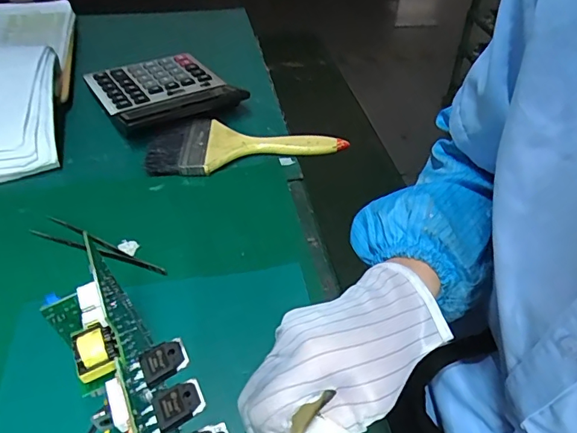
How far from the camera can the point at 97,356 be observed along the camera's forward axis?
0.745 ft

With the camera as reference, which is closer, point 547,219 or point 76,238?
point 547,219

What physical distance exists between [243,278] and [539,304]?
8.92 inches

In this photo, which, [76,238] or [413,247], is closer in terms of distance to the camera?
[413,247]

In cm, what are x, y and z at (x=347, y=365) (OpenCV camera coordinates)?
(3.2, 8.2, 25.0)

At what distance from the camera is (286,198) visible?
0.466 meters

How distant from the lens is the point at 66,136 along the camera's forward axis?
1.725ft

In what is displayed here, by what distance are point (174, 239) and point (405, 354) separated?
0.240 m

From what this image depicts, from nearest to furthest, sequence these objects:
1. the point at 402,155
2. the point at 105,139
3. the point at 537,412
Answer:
1. the point at 537,412
2. the point at 105,139
3. the point at 402,155

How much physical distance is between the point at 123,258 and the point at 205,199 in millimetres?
103

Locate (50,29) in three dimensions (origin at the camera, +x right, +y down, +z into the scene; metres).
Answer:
(-0.366, -0.288, 0.741)

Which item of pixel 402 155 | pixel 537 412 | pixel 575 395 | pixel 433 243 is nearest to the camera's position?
pixel 575 395

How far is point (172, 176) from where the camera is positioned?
1.582 feet

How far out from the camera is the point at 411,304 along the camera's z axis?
11.14 inches

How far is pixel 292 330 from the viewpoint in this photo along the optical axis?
0.274m

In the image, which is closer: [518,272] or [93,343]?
[93,343]

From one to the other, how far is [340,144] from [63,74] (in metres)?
0.379

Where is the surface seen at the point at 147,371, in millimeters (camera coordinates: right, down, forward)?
(-61, 68, 204)

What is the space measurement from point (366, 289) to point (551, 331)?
0.112m

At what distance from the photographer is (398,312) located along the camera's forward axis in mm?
277

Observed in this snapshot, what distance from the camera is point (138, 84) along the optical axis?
60.0 cm

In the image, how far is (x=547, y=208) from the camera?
0.818 ft

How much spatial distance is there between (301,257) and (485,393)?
0.186 metres
